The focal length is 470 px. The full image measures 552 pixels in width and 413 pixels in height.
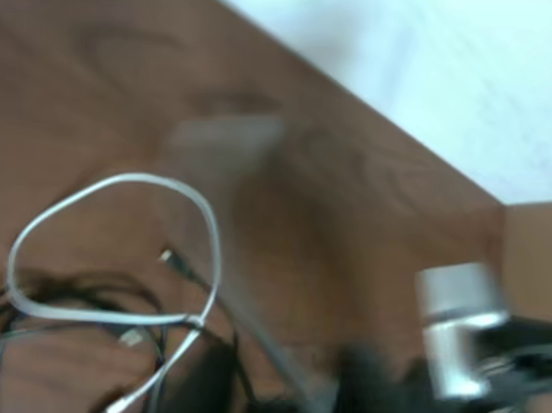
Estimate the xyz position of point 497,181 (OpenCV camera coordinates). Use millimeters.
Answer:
(369, -43, 778)

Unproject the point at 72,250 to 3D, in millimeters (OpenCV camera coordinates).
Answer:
(-142, 31, 333)

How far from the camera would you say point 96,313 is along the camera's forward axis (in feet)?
1.125

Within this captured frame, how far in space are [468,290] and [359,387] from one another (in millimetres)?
126

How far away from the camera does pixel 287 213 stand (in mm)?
485

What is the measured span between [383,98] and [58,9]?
37.2cm

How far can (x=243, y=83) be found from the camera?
456 mm

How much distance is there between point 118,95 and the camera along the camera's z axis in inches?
14.34

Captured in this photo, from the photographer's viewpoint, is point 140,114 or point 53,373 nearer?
point 53,373

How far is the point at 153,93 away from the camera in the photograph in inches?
15.18

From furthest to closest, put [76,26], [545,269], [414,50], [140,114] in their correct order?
[545,269] → [414,50] → [140,114] → [76,26]

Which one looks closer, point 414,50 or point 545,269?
point 414,50

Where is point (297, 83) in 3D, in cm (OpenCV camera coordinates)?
(2.4, -13.3, 50.8)

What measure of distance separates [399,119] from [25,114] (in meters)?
0.454

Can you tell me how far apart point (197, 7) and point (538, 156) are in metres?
0.511

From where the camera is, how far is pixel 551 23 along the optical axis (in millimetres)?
399

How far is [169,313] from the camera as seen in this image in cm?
38.5

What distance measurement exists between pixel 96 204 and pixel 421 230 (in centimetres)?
47.3

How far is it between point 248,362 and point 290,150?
214mm

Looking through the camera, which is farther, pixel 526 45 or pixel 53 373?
pixel 526 45

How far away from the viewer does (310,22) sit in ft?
1.497

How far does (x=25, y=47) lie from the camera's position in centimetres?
31.9

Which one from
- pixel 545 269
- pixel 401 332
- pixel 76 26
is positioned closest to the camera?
pixel 76 26
